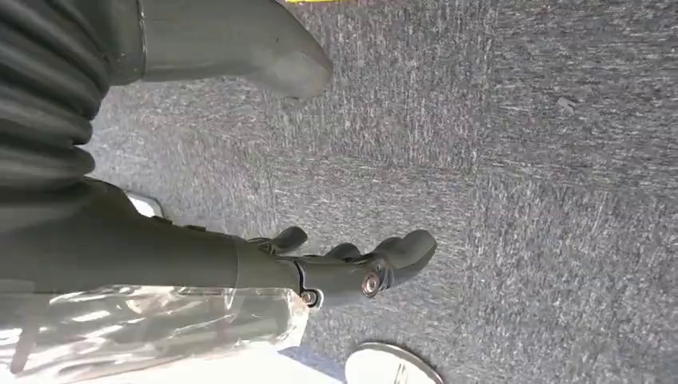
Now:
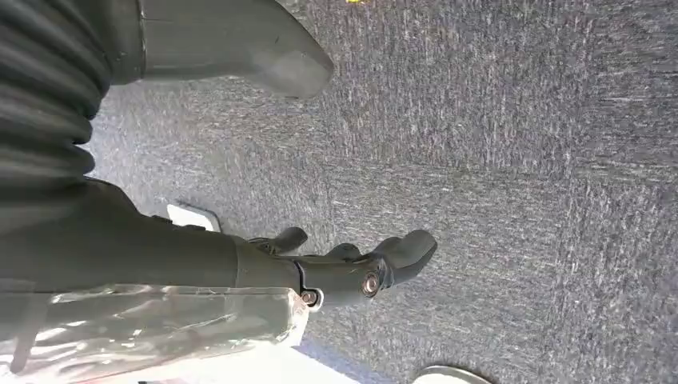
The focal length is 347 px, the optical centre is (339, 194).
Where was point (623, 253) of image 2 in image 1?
[516, 238]
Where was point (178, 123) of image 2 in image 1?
[118, 107]
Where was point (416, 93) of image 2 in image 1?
[349, 91]
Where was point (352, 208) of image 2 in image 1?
[293, 197]
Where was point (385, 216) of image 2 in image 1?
[323, 204]
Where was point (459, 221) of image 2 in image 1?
[387, 210]
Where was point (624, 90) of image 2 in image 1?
[515, 101]
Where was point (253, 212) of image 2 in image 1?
[197, 199]
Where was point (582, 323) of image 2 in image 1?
[486, 299]
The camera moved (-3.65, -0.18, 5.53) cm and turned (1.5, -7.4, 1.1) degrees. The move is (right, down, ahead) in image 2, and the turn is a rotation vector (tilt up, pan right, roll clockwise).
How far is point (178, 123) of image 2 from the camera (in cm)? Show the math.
Match in image 1: (118, 107)
Lens distortion: small
Corrected for the turn = (118, 107) rotated by (-1.5, 7.4, -1.1) degrees = (176, 126)
Shift in y = 126 - 123 = 3 px, too small to triangulate
Depth by eye ≈ 113.6 cm
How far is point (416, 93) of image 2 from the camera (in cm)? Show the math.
Match in image 1: (349, 91)
Lens distortion: small
Corrected for the turn = (349, 91) rotated by (-1.5, 7.4, -1.1) degrees = (392, 99)
Shift in x = 392 - 416 = -24 px
Pixels from centre = 392 - 339 = 53 px
Depth = (focal length × move right - pixels from centre × move ahead) / shift = (347 × (-3.65) - 53 × 5.53) / (-24) = (-1266.55 - 293.09) / (-24) = -1559.64 / (-24) = 65.0 cm
